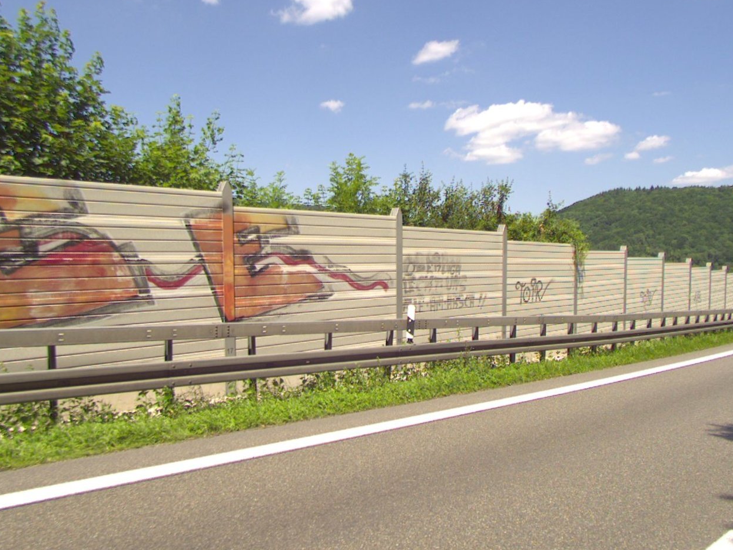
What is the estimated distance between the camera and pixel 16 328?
7.17 meters

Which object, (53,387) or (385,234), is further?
(385,234)

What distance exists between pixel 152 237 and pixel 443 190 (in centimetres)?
990

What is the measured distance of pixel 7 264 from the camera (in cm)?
711

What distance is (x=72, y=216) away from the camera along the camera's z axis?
300 inches

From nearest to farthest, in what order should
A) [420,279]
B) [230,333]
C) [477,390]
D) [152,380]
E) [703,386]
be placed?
[152,380]
[230,333]
[477,390]
[703,386]
[420,279]

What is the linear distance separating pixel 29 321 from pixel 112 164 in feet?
14.6

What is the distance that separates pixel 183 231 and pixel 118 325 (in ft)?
5.40

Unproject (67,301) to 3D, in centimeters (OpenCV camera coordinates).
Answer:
(-399, 34, 760)

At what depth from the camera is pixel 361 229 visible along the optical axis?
11270 millimetres

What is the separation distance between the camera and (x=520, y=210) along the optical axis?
20194 millimetres

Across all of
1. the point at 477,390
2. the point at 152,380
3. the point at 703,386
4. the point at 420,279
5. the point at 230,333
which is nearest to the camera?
the point at 152,380

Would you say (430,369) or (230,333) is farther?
(430,369)

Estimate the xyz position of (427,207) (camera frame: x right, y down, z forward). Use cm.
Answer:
(177, -189, 1719)

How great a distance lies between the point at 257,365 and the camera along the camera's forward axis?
7801 millimetres

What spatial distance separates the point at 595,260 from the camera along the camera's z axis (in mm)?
18725

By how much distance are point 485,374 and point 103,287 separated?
21.4 ft

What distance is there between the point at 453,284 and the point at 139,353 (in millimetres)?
7291

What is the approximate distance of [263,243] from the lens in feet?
31.9

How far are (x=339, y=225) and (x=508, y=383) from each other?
418cm

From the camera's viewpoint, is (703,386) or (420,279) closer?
(703,386)

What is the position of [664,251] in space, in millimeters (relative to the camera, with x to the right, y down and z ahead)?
(11686, -872, 23667)

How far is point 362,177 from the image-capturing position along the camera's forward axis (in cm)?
1548
